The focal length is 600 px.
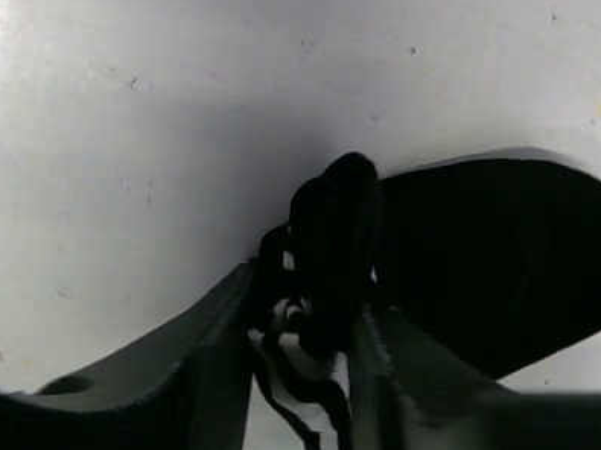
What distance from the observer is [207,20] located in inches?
4.50

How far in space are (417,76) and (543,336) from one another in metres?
0.100

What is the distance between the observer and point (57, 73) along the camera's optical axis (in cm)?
11.3

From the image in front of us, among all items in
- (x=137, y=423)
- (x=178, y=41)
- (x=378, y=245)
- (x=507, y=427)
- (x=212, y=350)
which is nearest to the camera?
(x=507, y=427)

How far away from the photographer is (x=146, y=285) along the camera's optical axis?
0.483 ft

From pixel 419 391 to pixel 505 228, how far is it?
0.104 metres

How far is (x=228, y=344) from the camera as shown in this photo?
4.06 inches

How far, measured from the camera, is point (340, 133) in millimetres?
137

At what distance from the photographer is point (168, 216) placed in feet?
0.451

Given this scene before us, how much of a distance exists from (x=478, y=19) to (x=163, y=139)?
74mm

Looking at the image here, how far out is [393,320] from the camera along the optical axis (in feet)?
0.342

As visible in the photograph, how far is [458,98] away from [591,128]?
44mm

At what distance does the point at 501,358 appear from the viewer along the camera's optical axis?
0.185 m

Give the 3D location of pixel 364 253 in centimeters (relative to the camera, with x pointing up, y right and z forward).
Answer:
(-0.7, 1.6, 14.5)

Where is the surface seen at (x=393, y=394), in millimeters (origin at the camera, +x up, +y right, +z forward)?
(-20, 11, 72)

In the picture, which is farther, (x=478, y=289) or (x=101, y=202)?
(x=478, y=289)

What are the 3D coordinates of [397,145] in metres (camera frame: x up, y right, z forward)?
(0.019, 0.024, 0.143)

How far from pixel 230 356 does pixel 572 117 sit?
108 millimetres

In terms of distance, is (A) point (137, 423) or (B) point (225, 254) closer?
(A) point (137, 423)

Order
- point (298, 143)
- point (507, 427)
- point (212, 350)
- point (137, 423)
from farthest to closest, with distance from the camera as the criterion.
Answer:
point (298, 143) > point (212, 350) > point (137, 423) > point (507, 427)

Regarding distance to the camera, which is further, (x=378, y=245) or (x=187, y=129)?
(x=378, y=245)

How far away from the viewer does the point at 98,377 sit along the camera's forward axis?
79mm

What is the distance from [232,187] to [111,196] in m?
0.026
